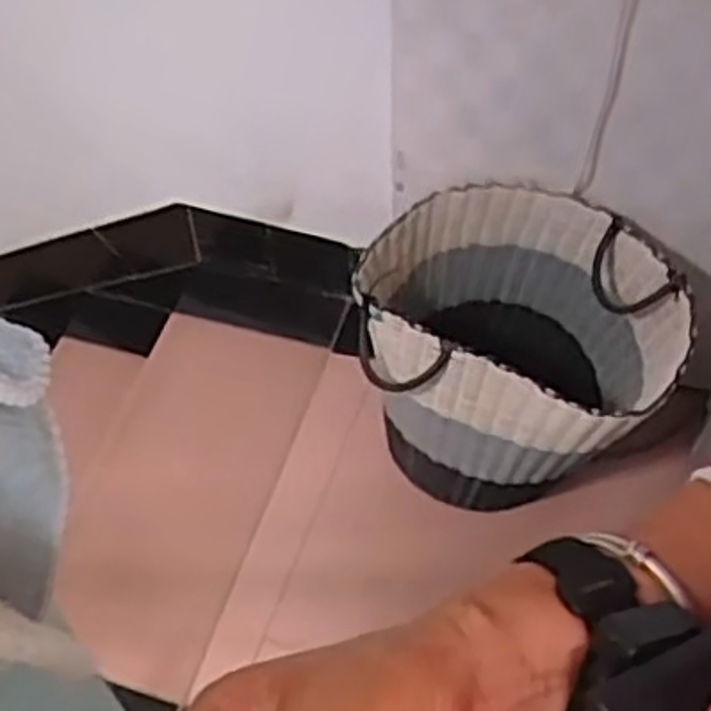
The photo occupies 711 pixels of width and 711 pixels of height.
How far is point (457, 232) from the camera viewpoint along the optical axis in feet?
4.598

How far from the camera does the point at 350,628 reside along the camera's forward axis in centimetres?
136.2

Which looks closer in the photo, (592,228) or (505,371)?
(505,371)

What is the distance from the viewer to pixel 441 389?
125.5 cm

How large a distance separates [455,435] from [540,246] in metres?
0.284

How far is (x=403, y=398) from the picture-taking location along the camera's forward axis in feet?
4.388

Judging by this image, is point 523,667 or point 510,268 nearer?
point 523,667

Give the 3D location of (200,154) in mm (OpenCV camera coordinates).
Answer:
(-228, -296, 1555)

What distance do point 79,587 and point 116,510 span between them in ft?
0.410

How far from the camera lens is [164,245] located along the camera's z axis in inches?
69.08

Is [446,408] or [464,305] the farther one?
[464,305]

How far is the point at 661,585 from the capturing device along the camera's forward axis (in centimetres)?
36.8

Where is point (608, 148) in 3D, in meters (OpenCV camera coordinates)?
(0.299, -0.244, 1.248)

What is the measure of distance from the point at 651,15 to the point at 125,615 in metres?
1.008

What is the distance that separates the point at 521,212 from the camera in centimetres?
137.0

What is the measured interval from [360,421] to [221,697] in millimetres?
1096

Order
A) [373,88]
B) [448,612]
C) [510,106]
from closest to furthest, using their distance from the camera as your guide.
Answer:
1. [448,612]
2. [510,106]
3. [373,88]

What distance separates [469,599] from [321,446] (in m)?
1.292

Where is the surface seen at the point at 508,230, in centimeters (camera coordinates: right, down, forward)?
(20.4, -16.6, 140.5)

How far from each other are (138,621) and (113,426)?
0.289 meters

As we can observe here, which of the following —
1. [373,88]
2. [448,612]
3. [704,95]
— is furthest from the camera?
[373,88]

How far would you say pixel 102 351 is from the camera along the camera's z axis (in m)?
1.786

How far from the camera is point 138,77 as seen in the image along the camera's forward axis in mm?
1496
